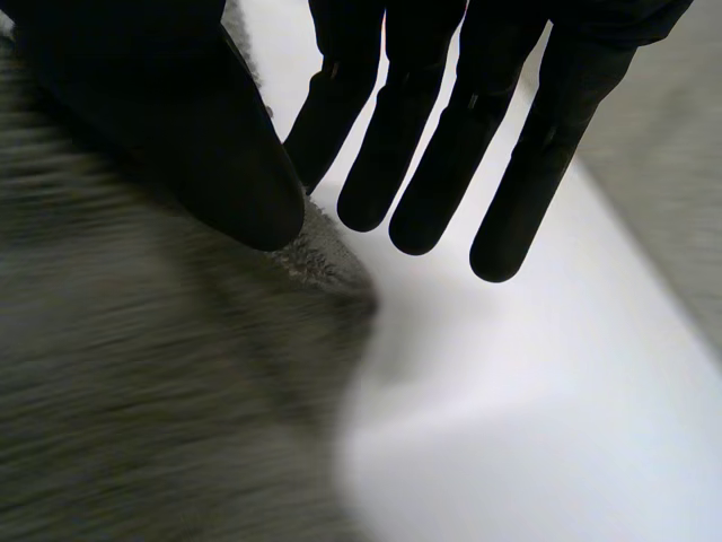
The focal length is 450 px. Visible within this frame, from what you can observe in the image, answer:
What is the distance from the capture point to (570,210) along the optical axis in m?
0.417

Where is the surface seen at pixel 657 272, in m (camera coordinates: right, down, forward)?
(0.321, 0.006, 0.472)

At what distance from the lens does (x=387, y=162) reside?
135 mm

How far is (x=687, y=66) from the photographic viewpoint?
455 mm

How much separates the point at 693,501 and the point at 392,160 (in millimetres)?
273

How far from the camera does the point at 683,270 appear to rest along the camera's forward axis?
455 mm

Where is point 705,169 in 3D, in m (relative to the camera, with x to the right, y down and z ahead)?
(0.350, -0.098, 0.442)

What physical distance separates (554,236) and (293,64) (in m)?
0.234

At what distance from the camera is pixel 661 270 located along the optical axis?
470 millimetres

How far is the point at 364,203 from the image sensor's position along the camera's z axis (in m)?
0.136

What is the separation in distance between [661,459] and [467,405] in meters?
0.160

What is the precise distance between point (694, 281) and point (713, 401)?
134 millimetres

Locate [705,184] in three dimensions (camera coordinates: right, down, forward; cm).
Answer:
(35.0, -8.3, 44.2)

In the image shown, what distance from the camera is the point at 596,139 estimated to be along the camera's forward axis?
522mm

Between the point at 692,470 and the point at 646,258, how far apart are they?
0.269 meters

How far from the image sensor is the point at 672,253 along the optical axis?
46.2 centimetres

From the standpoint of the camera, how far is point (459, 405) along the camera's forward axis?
18.2 centimetres

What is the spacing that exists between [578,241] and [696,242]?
16.8 centimetres
